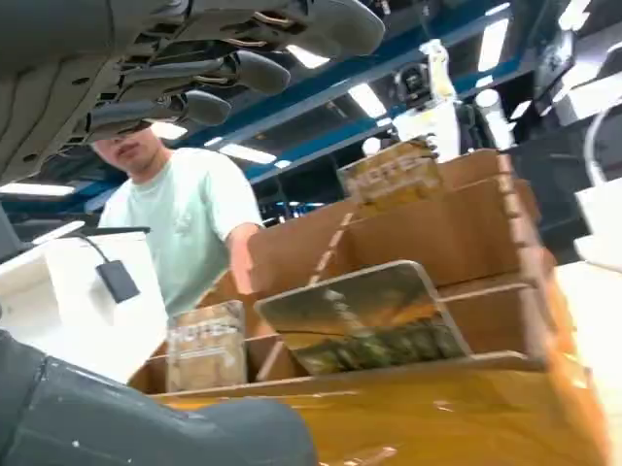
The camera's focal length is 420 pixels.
<question>What's the camera's distance to the card @ [362, 318]? Answer in centimeters.</question>
<answer>About 12.6 centimeters</answer>
<question>Which of the spot at [534, 153] and the spot at [388, 311] is the camera farther from?</question>
<answer>The spot at [534, 153]</answer>
<question>State how much farther from the camera the spot at [474, 277] is than the spot at [397, 389]. Answer in centimeters.</question>
<answer>About 10.7 centimeters</answer>
<question>camera to the spot at [439, 427] distance pls
Answer in centimeters.</question>
<answer>About 12.3 centimeters</answer>
<question>Depth estimate for the spot at [486, 261], please. Answer in centimeters.</question>
<answer>About 23.1 centimeters</answer>
<question>Could you estimate how far the spot at [69, 276] is from the camera? Answer in centimeters.</question>
<answer>About 62.3 centimeters</answer>
